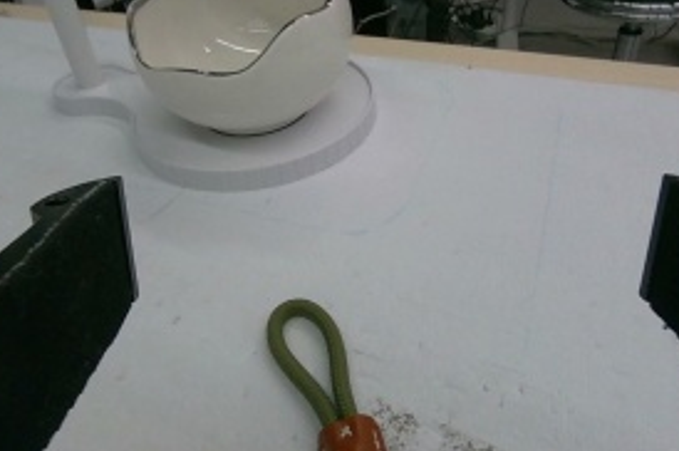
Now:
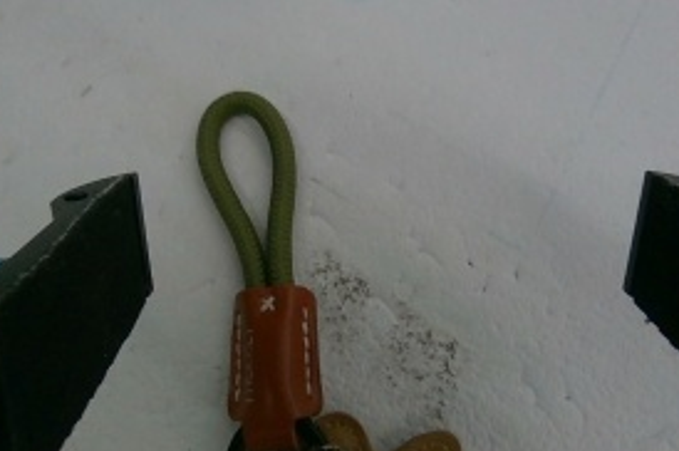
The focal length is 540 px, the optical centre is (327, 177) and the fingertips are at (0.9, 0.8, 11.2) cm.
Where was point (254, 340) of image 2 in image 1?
out of view
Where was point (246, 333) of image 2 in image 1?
out of view
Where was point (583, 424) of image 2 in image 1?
out of view
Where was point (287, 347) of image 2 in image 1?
out of view
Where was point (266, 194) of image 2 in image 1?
[326, 365]
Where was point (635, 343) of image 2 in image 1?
[623, 421]
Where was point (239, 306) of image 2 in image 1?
[322, 441]
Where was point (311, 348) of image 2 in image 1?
out of view
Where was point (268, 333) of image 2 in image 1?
[351, 450]
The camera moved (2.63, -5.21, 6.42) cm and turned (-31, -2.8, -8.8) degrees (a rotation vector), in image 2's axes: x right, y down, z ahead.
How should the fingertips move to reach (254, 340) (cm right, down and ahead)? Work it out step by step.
Match in image 1: out of view, so can't triangulate
Depth ≈ 13.8 cm
Right of the camera = (x - centre x) × depth / focal length = (254 - 327) × 13.8 / 540 = -1.9 cm
Down from the camera = (y - centre y) × depth / focal length = (340 - 177) × 13.8 / 540 = 4.2 cm
From the fingertips = (right, down, depth) - fingertips = (-1.9, 4.2, 13.8) - (0.9, 0.8, 11.2) = (-2.8, 3.4, 2.6) cm
Would closing now pinch that exact spot? no
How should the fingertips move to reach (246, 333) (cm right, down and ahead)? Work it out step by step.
Match in image 1: out of view, so can't triangulate
Depth ≈ 13.9 cm
Right of the camera = (x - centre x) × depth / focal length = (246 - 327) × 13.9 / 540 = -2.1 cm
Down from the camera = (y - centre y) × depth / focal length = (333 - 177) × 13.9 / 540 = 4.0 cm
From the fingertips = (right, down, depth) - fingertips = (-2.1, 4.0, 13.9) - (0.9, 0.8, 11.2) = (-3.0, 3.2, 2.7) cm
Would closing now pinch that exact spot? no
